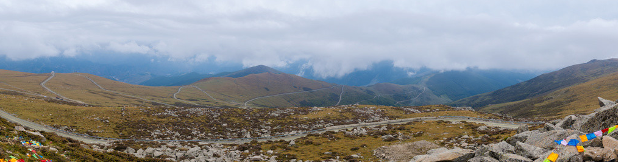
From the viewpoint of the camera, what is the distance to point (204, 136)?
5802 cm

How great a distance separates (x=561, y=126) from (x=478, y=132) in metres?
23.7

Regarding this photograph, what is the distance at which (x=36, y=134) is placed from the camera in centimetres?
2301

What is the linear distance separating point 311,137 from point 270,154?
18.0 m

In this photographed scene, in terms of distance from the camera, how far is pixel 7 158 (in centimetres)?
1490

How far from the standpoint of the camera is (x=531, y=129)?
3487cm

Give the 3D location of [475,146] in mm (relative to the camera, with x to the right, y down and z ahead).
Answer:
(18212, 7131, 29928)

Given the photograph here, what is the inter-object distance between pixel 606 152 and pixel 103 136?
6348 cm

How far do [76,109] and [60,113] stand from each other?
5.05 metres

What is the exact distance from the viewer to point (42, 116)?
5942 cm

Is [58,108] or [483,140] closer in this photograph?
[483,140]

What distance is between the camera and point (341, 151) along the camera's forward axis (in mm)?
40364

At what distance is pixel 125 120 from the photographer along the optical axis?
65.1 m

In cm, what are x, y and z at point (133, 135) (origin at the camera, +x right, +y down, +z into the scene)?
(-3235, 1015, 5475)

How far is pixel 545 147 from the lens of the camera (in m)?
15.9

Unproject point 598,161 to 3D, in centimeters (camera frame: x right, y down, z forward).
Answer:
(1226, 339, 1132)

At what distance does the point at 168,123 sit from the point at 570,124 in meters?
70.4

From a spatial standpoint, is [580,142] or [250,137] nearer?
[580,142]

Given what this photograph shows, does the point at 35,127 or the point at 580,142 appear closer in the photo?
the point at 580,142

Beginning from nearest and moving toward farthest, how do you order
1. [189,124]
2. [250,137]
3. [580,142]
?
[580,142] → [250,137] → [189,124]

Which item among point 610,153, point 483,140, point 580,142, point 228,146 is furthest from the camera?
point 228,146

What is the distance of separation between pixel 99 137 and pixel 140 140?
24.8 feet

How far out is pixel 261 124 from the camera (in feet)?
243
